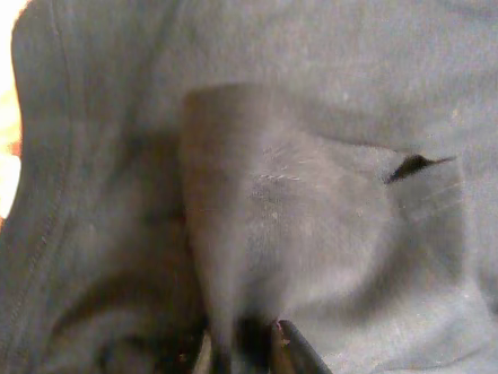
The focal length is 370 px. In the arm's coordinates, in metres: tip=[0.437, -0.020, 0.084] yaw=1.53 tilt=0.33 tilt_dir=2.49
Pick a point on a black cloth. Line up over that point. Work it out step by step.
Black cloth: pixel (356, 196)
Where the gripper would land: (209, 240)
Offset right in the image ≈ 0.078 m
Offset up in the image ≈ 0.019 m
Image right, in the arm's axes = (cos(yaw), sin(yaw)) = (cos(1.53), sin(1.53)) = (0.041, 0.999)
Image up, in the arm's axes = (-sin(yaw), cos(yaw)) = (-0.999, 0.041)
Move = offset right × image right + offset up × image up = 0.078 × (0.041, 0.999) + 0.019 × (-0.999, 0.041) = (-0.016, 0.079) m
Goal = tip + move = (0.437, -0.020) + (-0.016, 0.079) = (0.421, 0.059) m
Length of the move = √((-0.016)² + 0.079²) = 0.081 m
Lined up before the move (within 0.02 m)? 0.081 ≥ 0.02, so no
